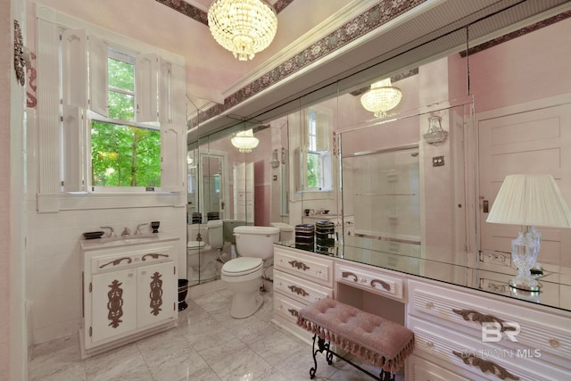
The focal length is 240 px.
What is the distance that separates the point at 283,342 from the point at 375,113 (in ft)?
7.27

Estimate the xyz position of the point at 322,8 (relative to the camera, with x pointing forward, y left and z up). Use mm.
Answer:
(2436, -372, 1826)

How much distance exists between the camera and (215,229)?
3.44 meters

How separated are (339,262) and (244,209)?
1989mm

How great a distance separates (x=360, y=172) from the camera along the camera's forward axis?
237 centimetres

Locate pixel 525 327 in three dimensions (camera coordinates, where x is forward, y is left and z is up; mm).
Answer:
(1098, -1087, -621)

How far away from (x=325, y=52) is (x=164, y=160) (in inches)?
81.9

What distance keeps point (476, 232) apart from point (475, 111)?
2.86ft

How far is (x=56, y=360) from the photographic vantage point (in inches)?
75.9

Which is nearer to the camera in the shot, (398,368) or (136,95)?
(398,368)

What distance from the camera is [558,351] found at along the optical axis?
1.03 m

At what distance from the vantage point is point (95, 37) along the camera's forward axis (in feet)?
7.77

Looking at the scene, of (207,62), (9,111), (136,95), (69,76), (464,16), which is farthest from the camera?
(207,62)

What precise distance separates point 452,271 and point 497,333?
14.5 inches

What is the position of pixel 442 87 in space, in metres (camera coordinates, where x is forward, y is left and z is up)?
(1.88, -1.22, 0.79)

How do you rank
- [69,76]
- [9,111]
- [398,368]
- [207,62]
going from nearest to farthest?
[9,111]
[398,368]
[69,76]
[207,62]

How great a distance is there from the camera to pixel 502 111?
168 cm

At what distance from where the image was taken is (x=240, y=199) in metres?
3.56

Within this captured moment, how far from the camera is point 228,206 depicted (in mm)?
3525

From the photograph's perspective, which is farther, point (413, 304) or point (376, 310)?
point (376, 310)

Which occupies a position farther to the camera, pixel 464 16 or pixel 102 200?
pixel 102 200

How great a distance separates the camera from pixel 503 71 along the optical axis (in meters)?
1.70

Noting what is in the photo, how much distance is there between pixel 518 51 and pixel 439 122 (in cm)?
63
